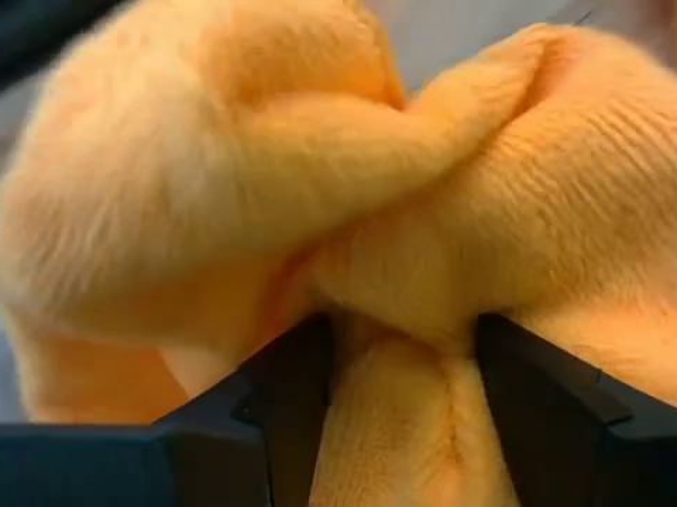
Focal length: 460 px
The end effector reaches the big yellow towel at (239, 195) with its fingertips after moving 3cm to the left, 4cm up and 1cm back.
